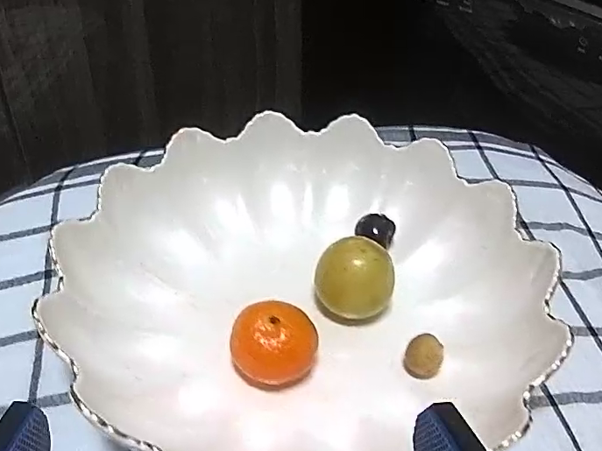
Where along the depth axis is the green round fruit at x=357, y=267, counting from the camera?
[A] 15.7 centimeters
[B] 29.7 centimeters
B
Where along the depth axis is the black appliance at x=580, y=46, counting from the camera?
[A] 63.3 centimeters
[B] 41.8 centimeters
B
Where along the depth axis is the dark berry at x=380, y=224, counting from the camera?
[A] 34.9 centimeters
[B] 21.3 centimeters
A
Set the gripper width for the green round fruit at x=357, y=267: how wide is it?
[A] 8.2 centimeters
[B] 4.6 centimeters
B
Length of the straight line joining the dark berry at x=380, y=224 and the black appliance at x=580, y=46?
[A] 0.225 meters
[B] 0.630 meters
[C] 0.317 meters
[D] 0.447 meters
C
